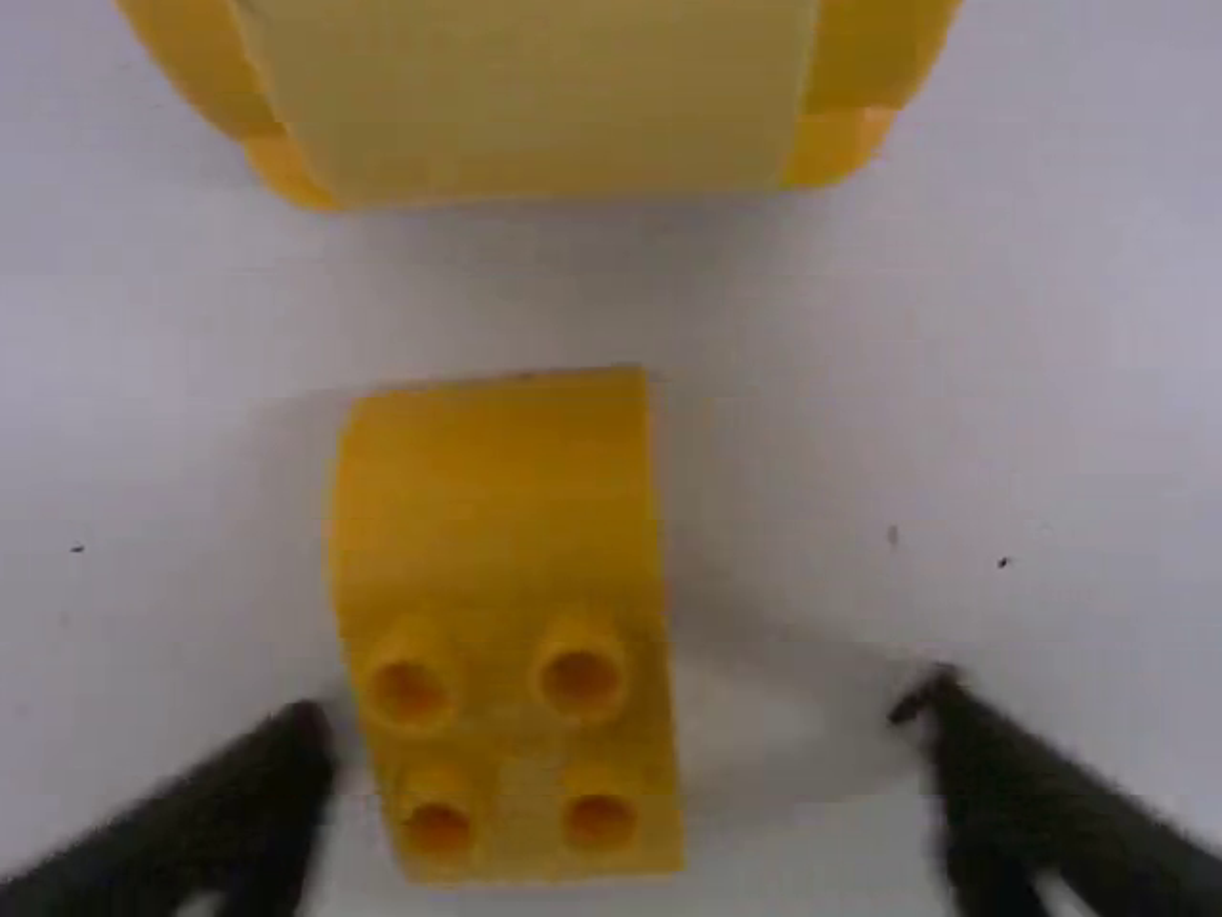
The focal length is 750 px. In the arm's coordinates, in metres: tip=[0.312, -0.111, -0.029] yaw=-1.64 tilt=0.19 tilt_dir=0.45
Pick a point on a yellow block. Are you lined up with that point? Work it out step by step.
Yellow block: pixel (506, 619)
Going straight down, the gripper lands at: (631, 736)
Gap right in the picture: about -0.009 m
Gap up in the picture: about 0.027 m
Picture right, in the arm's axes = (cos(yaw), sin(yaw)) = (cos(-1.64), sin(-1.64)) = (-0.069, -0.998)
Picture up, in the arm's axes = (-sin(yaw), cos(yaw)) = (0.998, -0.069)
Move = gap right * picture right + gap up * picture up = -0.009 * (-0.069, -0.998) + 0.027 * (0.998, -0.069) = (0.028, 0.007) m
Goal = tip + move = (0.312, -0.111) + (0.028, 0.007) = (0.340, -0.104) m
Distance to move = sqrt(0.028^2 + 0.007^2) = 0.029 m
Lined up (within 0.02 m)? 0.029 >= 0.02, so no
